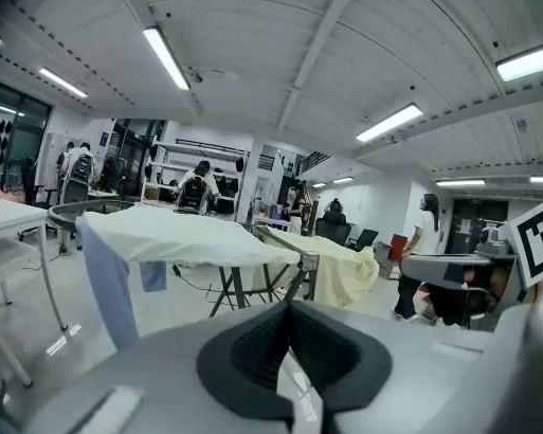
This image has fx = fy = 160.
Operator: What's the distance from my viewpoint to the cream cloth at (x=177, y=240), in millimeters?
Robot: About 274 millimeters.
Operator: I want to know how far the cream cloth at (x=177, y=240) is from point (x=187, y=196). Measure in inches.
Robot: roughly 71.5 inches
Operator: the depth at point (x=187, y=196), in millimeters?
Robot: The depth is 1853 millimeters.
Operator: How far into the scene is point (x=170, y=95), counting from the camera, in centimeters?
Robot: I'd estimate 262.2 centimeters.
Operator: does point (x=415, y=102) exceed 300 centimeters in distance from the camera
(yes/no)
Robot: no
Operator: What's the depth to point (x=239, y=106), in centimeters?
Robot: Point (x=239, y=106) sits about 291.8 centimeters away.
